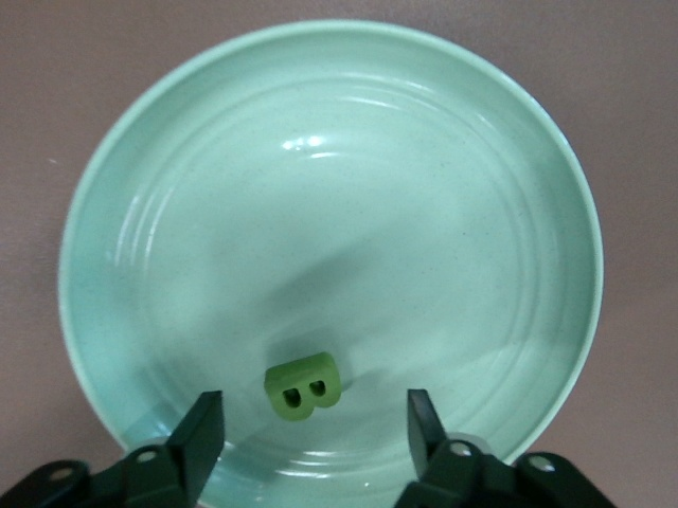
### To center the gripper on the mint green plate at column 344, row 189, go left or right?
Should be right.

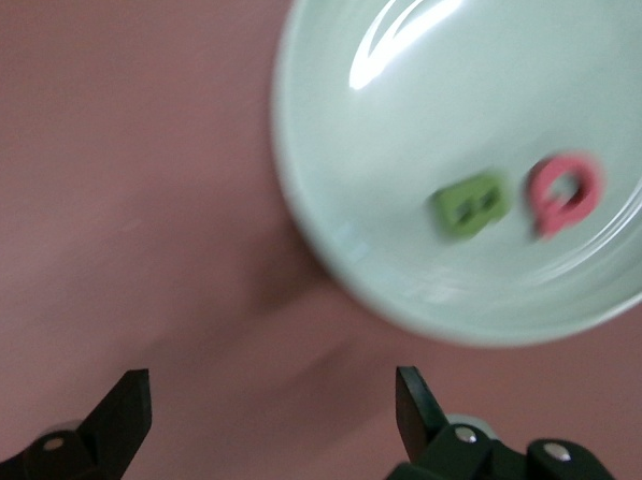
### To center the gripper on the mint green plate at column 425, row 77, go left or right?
Should be right.

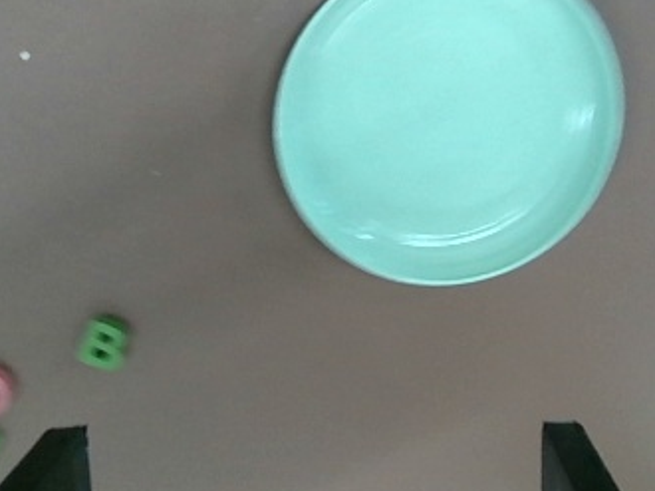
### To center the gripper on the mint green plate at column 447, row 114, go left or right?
Should be right.

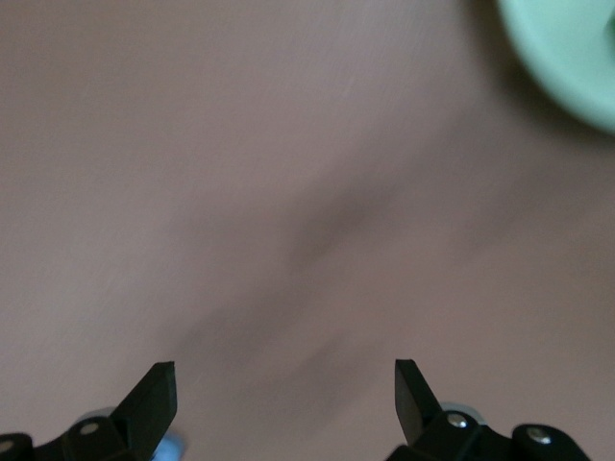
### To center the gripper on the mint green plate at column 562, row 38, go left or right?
Should be right.

